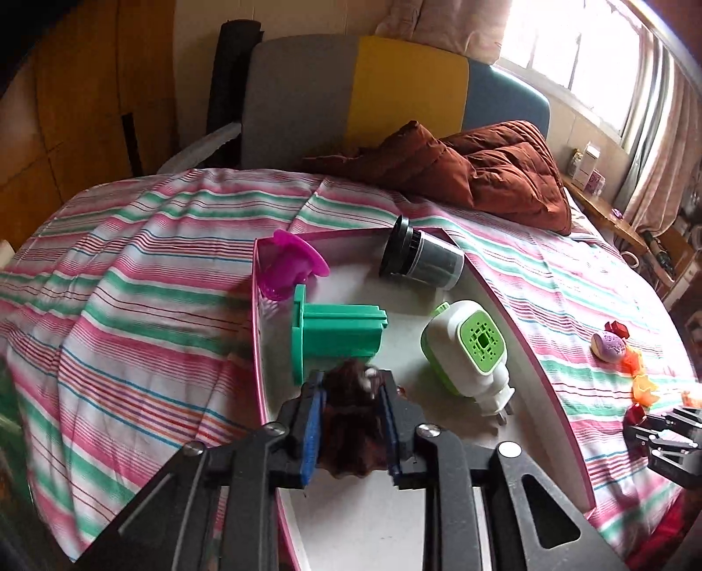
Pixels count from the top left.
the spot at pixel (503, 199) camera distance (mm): 353
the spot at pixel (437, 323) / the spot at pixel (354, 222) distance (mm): 191
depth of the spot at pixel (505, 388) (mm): 155
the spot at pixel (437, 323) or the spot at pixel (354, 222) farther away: spot at pixel (354, 222)
